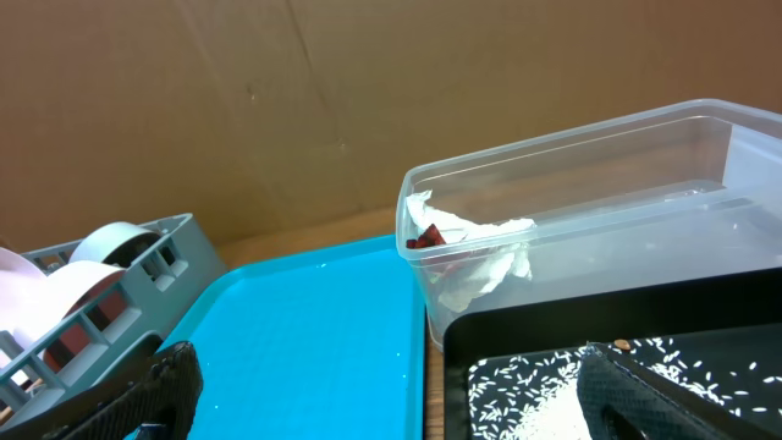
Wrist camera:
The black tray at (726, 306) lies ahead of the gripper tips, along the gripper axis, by 151 millimeters.
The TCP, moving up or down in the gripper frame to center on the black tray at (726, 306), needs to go 96 millimeters down.
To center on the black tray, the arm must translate right.
